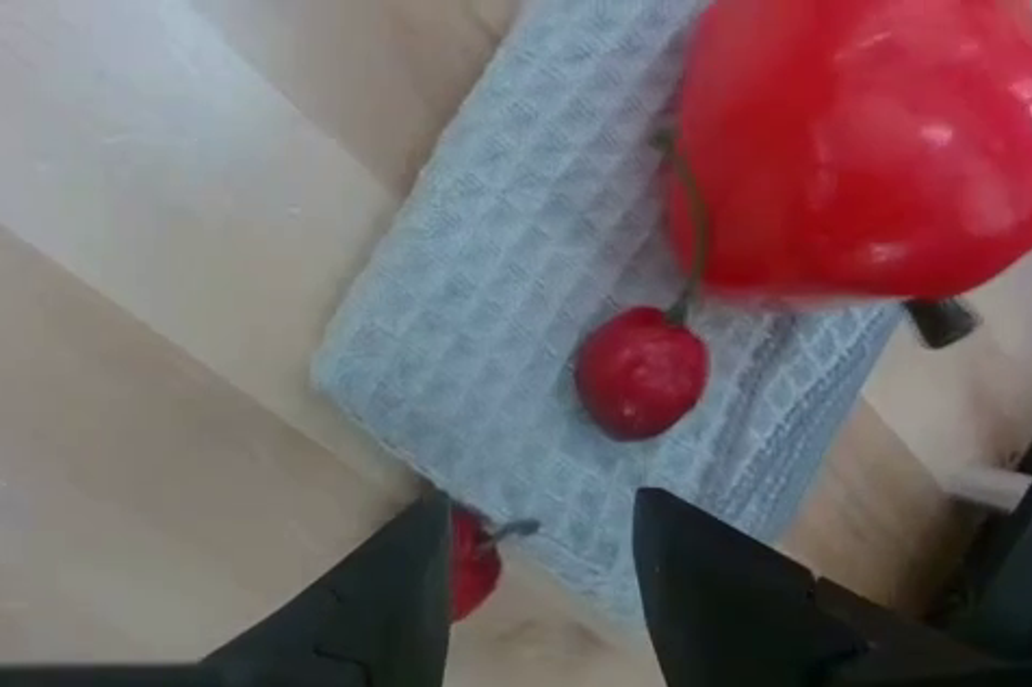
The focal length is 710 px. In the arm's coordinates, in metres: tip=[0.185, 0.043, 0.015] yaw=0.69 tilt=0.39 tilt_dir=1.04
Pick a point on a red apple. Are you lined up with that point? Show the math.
Red apple: at (876, 141)
Where the gripper would land: (500, 480)
Error right in the picture ≈ 0.039 m
Error up in the picture ≈ 0.056 m
Picture right, in the arm's axes = (cos(yaw), sin(yaw)) = (cos(0.69), sin(0.69)) = (0.771, 0.637)
Picture up, in the arm's axes = (-sin(yaw), cos(yaw)) = (-0.637, 0.771)
Move = error right × picture right + error up × picture up = 0.039 × (0.771, 0.637) + 0.056 × (-0.637, 0.771) = (-0.006, 0.068) m
Target = tip + move = (0.185, 0.043) + (-0.006, 0.068) = (0.179, 0.111) m
Length of the move = √((-0.006)² + 0.068²) = 0.068 m
Lined up (within 0.02 m)? 0.068 ≥ 0.02, so no
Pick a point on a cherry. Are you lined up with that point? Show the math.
Cherry: at (640, 373)
Where the gripper would land: (500, 480)
Error right in the picture ≈ 0.019 m
Error up in the picture ≈ 0.020 m
Picture right, in the arm's axes = (cos(yaw), sin(yaw)) = (cos(0.69), sin(0.69)) = (0.771, 0.637)
Picture up, in the arm's axes = (-sin(yaw), cos(yaw)) = (-0.637, 0.771)
Move = error right × picture right + error up × picture up = 0.019 × (0.771, 0.637) + 0.020 × (-0.637, 0.771) = (0.002, 0.028) m
Target = tip + move = (0.185, 0.043) + (0.002, 0.028) = (0.187, 0.071) m
Length of the move = √(0.002² + 0.028²) = 0.028 m
Lined up (within 0.02 m)? 0.028 ≥ 0.02, so no
